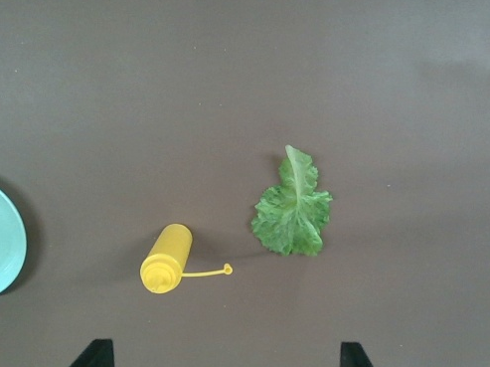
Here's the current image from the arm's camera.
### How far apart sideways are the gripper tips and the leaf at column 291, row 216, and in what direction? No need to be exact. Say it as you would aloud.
seven centimetres to the right

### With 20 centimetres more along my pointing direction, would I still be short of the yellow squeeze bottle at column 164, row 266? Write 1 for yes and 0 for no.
1

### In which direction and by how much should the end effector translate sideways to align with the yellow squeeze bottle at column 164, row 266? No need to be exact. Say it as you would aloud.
nine centimetres to the left

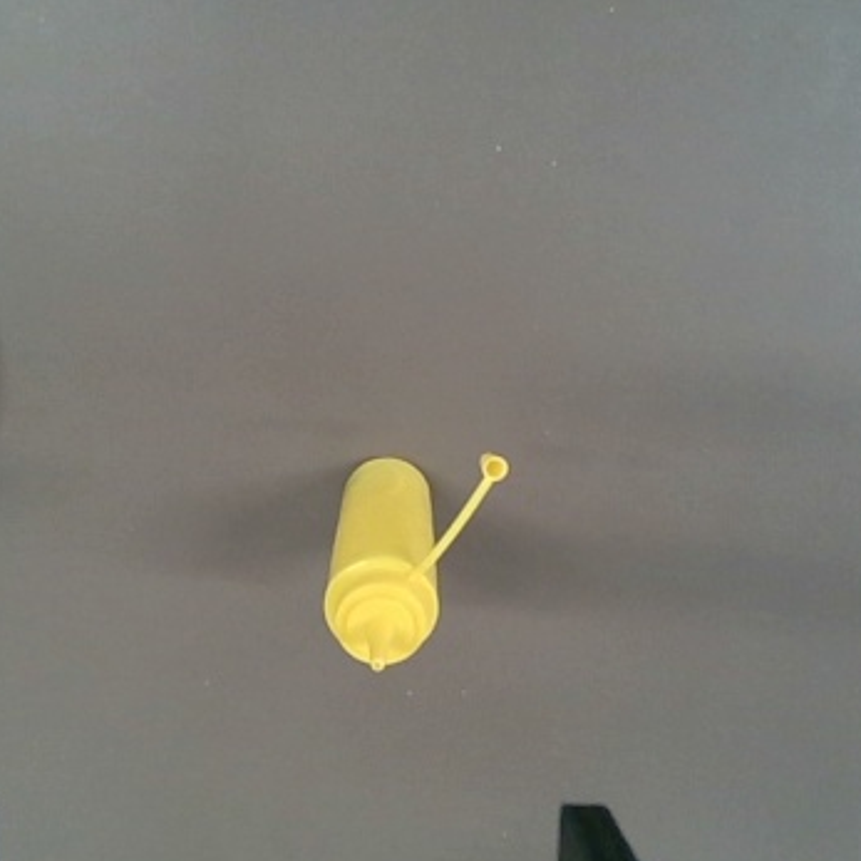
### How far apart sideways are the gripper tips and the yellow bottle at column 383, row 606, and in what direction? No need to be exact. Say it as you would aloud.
three centimetres to the right

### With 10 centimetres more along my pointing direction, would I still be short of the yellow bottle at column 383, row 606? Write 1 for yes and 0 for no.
1

